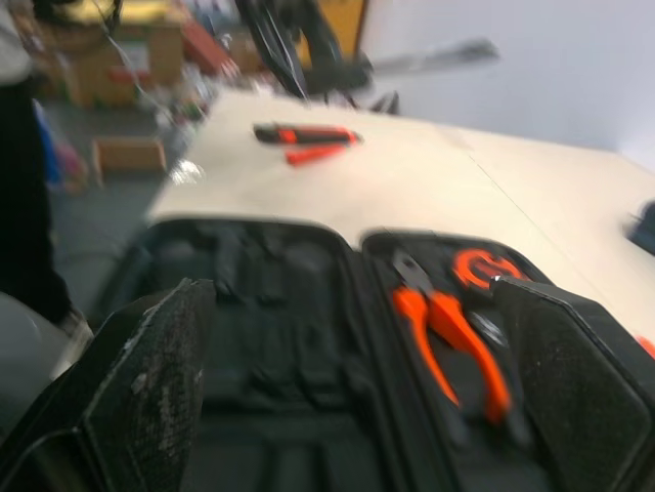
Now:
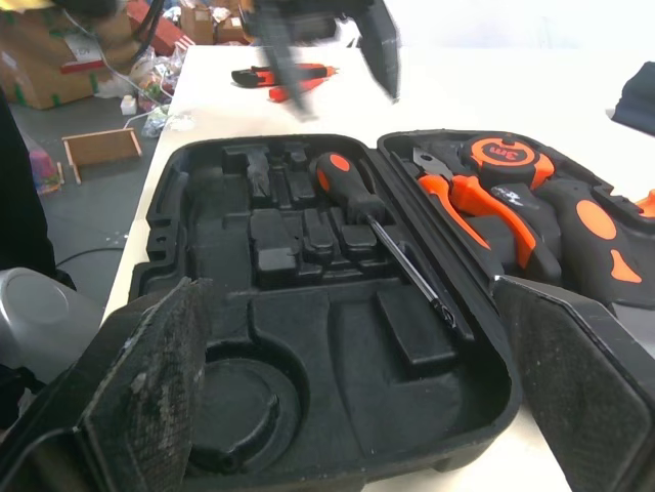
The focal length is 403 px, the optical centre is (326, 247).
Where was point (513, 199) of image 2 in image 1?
[491, 332]
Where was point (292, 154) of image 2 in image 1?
[268, 242]
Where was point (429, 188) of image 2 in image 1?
[403, 306]
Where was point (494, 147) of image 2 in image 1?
[481, 262]
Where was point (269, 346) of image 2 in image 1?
out of view
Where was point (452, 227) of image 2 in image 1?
[420, 368]
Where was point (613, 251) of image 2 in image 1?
hidden
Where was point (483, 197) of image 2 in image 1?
[460, 325]
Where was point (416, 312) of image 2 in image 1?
[360, 477]
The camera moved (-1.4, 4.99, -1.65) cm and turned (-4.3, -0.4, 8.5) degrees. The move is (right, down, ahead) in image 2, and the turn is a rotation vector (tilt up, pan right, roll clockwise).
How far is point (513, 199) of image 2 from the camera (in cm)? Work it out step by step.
Match in image 1: (491, 332)
Lens distortion: small
Without the rotation = (491, 332) rotated by (4.3, 0.4, -8.5) degrees = (501, 276)
Disparity in y = 276 - 199 = 77 px
Pixels from centre = 276 - 247 = 29 px
Depth = (focal length * move down - pixels from centre * move ahead) / disparity = (403 * 4.99 - 29 * (-1.65)) / 77 = (2010.97 - (-47.85)) / 77 = 2058.82 / 77 = 26.7 cm
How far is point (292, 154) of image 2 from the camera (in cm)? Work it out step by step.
Match in image 1: (268, 242)
Lens distortion: small
Without the rotation = (268, 242) rotated by (4.3, 0.4, -8.5) degrees = (268, 220)
Disparity in y = 220 - 154 = 66 px
Pixels from centre = 220 - 247 = -27 px
Depth = (focal length * move down - pixels from centre * move ahead) / disparity = (403 * 4.99 - (-27) * (-1.65)) / 66 = (2010.97 - 44.55) / 66 = 1966.42 / 66 = 29.8 cm
